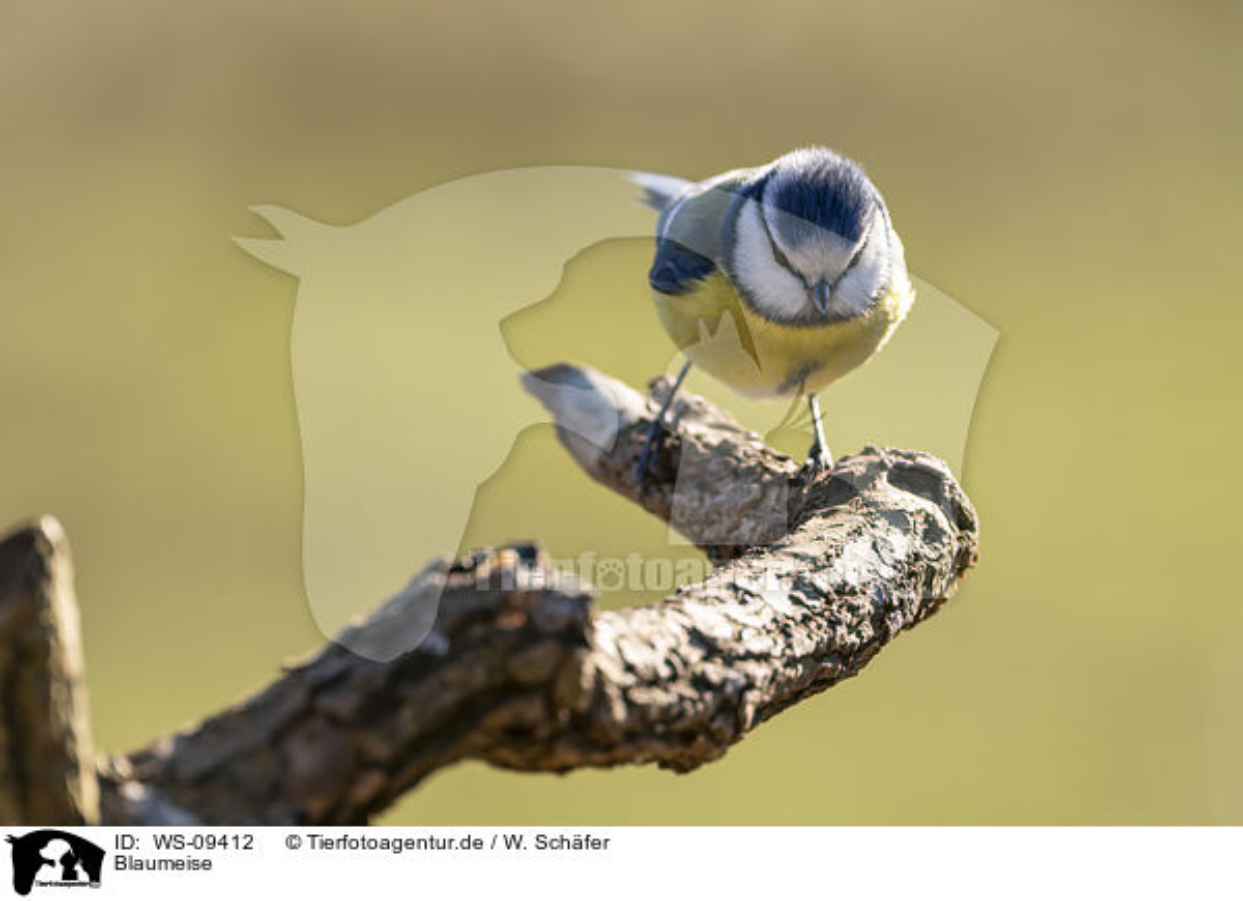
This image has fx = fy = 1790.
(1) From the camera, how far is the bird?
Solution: Roughly 0.339 metres.
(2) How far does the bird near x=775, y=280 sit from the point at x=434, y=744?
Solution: Around 0.144 metres.
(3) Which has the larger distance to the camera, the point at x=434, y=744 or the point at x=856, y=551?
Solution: It would be the point at x=856, y=551.
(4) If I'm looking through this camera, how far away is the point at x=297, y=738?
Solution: 0.220 metres.
